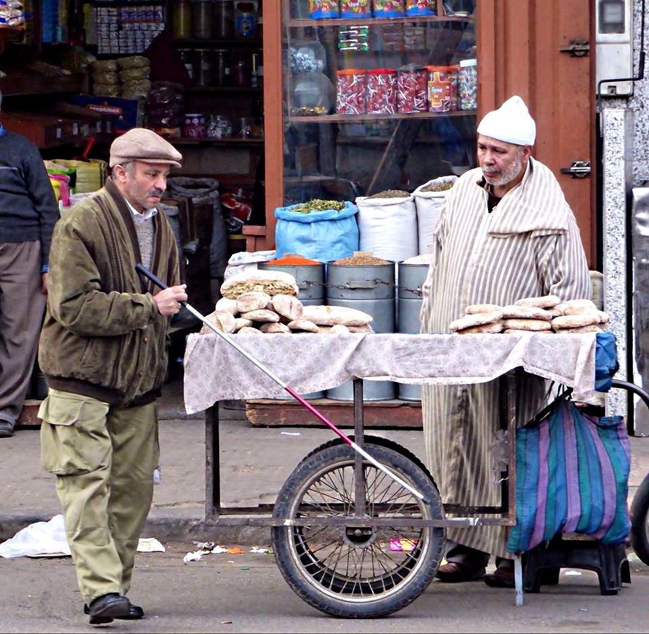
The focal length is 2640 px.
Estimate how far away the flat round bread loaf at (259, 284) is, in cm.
1085.9
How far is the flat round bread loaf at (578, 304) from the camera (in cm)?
1008.6
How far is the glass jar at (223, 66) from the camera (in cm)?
2335.9
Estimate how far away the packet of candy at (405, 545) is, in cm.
1075.0
